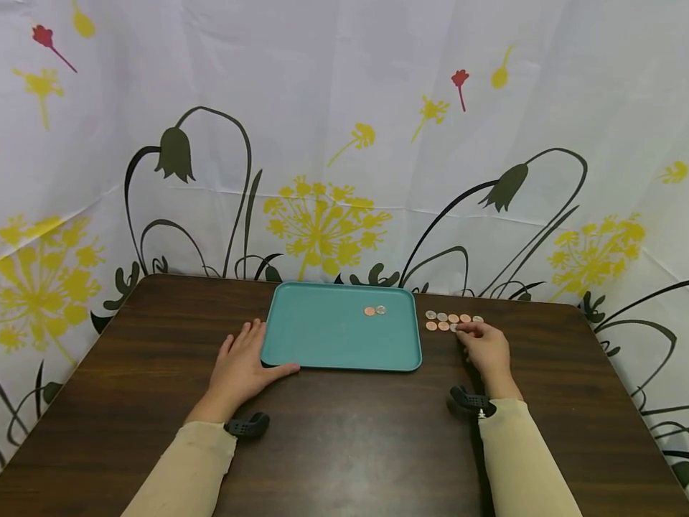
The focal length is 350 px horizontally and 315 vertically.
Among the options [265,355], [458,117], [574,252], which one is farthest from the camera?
[574,252]

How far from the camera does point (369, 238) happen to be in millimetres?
733

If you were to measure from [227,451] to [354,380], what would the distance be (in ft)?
0.79

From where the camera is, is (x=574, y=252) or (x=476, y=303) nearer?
(x=574, y=252)

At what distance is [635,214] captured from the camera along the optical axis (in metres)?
0.68

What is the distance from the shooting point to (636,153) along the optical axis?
58.6 centimetres

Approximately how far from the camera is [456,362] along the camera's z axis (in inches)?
27.03

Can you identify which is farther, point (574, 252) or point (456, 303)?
point (456, 303)

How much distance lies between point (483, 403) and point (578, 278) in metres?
0.42

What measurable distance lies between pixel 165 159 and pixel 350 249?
38.6 cm

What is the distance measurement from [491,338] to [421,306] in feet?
0.61

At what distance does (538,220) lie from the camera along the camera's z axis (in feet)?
2.25

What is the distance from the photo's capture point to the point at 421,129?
581 mm

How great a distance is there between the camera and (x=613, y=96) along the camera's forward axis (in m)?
0.52

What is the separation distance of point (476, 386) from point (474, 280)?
267mm

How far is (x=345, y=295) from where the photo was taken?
785mm

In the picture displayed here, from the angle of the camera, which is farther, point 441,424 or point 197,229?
point 197,229

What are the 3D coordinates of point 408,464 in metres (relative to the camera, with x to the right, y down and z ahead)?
(0.099, 0.353, 0.537)

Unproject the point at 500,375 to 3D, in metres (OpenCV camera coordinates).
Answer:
(0.267, 0.222, 0.583)

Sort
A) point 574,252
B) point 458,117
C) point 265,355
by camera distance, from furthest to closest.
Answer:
point 574,252, point 265,355, point 458,117

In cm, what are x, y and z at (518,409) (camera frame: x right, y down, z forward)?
(27.1, 26.0, 52.6)

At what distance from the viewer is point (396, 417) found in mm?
594

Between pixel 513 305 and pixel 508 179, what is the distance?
1.173ft
